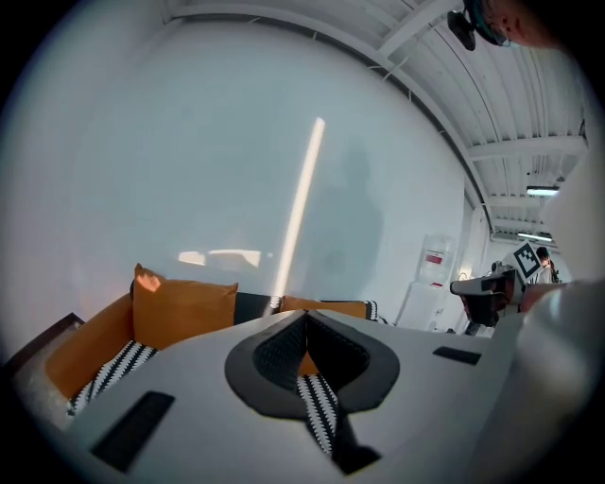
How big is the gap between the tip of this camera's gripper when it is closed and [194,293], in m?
0.635

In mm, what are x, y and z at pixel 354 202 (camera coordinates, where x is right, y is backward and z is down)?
(324, -855, -239)

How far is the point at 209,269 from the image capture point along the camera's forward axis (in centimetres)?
67.6

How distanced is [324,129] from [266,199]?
22.49 inches

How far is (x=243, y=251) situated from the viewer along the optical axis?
0.717 metres

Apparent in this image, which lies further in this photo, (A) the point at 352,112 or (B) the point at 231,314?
(A) the point at 352,112

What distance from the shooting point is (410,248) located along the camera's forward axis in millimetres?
1064

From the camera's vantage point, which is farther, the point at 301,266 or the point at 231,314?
the point at 301,266

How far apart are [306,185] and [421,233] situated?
1127 mm

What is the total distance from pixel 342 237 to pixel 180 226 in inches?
36.26

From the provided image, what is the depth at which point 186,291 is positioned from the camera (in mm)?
488

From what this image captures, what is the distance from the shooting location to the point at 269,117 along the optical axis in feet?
2.114

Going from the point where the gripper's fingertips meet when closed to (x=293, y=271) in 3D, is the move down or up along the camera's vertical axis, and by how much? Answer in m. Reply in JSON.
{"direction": "down", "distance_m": 0.124}

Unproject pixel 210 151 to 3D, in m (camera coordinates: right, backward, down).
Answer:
(-0.482, -0.593, -0.462)

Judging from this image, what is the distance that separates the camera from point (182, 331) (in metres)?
0.451

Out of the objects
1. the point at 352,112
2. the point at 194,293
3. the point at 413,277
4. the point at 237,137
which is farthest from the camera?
the point at 413,277

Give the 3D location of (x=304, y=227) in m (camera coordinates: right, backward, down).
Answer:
(0.008, -0.787, -0.074)

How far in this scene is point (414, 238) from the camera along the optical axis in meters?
1.065

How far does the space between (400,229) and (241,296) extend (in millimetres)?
1197

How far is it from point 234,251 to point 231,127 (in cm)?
67.7

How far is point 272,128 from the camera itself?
0.660m

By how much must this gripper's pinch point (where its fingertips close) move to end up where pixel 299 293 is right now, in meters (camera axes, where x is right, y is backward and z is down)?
(-0.033, -0.718, 0.264)

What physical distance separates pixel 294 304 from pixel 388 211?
0.888 meters

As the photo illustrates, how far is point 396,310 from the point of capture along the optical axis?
3.683 ft

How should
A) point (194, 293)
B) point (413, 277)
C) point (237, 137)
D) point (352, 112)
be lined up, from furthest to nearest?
point (413, 277)
point (352, 112)
point (237, 137)
point (194, 293)

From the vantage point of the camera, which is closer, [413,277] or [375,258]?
[375,258]

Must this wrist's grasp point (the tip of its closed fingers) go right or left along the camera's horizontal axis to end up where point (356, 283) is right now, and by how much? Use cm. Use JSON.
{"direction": "right", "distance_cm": 36.3}
